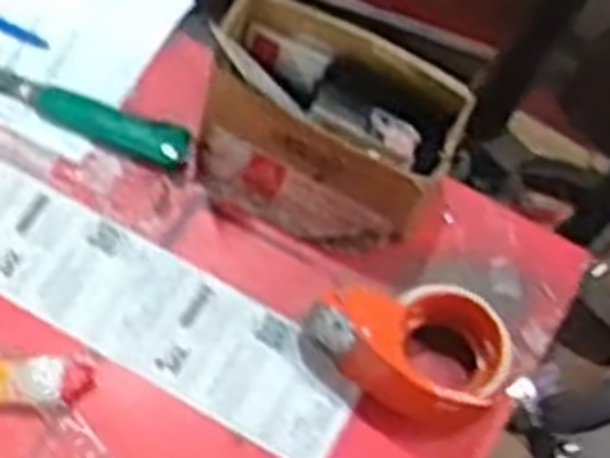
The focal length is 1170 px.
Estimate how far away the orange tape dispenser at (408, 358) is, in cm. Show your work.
Endpoints: (308, 336), (510, 336)
True size ≈ 15.2 cm
Size in the image = 510 - 308 = 202 px
Distance = focal length · true size / size in the image = 1170 · 15.2 / 202 = 88.0 cm
